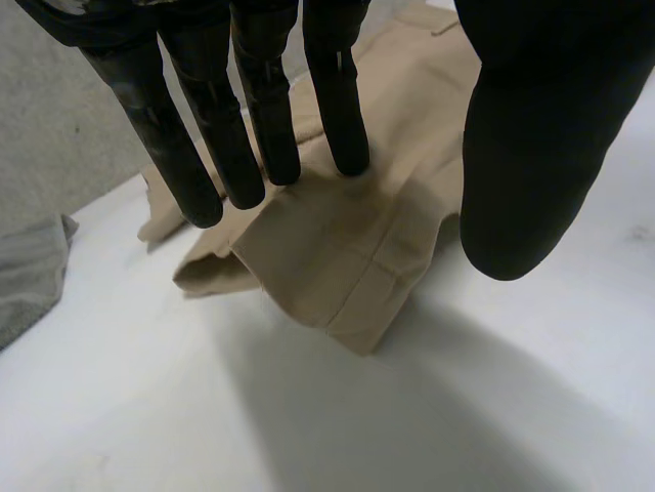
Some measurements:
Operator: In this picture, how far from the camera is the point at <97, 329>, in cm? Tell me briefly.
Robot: From the lens, the point at <97, 329> is about 28.2 cm away.
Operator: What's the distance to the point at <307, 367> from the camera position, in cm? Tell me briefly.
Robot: The depth of the point at <307, 367> is 19.9 cm.
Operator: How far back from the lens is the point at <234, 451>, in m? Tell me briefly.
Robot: From the viewpoint of this photo, the point at <234, 451> is 0.175 m away.
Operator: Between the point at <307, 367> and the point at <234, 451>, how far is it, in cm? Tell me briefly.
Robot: The estimated distance from the point at <307, 367> to the point at <234, 451> is 4.9 cm.
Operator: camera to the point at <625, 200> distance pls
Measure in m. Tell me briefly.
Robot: The camera is separated from the point at <625, 200> by 0.225 m.
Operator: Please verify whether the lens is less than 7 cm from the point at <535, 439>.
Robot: Nope
